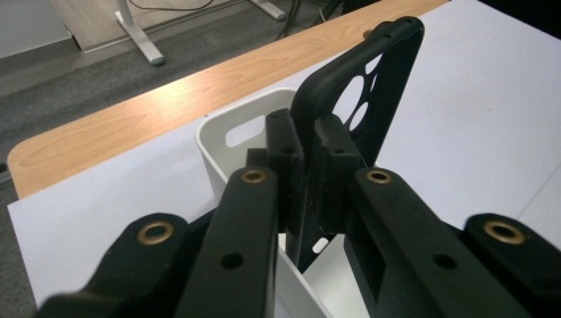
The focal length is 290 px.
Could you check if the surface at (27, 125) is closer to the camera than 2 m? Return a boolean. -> True
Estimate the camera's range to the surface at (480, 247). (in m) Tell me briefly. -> Roughly 0.061 m from the viewpoint.
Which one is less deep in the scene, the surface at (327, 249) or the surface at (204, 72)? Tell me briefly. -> Going with the surface at (327, 249).
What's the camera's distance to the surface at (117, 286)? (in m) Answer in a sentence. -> Its depth is about 0.052 m.
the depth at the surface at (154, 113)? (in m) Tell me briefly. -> 0.363 m, roughly.
